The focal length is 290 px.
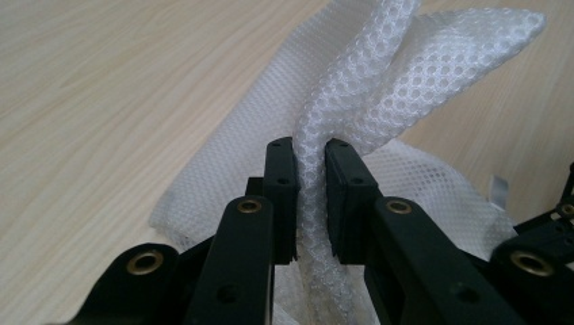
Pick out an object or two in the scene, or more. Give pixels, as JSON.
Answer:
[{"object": "mesh", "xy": [352, 88]}]

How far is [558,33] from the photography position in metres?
0.294

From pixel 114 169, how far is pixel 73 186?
2.7cm

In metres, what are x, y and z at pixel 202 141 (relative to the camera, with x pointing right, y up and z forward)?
(-0.063, 0.016, 0.218)

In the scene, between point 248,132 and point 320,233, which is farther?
point 248,132

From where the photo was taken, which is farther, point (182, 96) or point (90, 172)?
point (182, 96)

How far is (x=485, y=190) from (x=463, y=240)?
4.7cm

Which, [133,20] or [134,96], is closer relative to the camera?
[134,96]

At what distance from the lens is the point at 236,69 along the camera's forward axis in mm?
252

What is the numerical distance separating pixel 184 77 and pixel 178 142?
63mm

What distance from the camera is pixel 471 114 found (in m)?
0.241

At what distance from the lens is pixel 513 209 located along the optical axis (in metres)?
0.205

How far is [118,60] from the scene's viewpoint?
251 millimetres

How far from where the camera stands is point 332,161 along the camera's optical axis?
93 mm

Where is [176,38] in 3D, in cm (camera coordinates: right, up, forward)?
(-10.1, 11.3, 26.6)

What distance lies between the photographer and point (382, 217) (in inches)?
2.75

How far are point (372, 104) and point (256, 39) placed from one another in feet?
0.630

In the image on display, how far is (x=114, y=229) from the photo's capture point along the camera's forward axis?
0.187 m
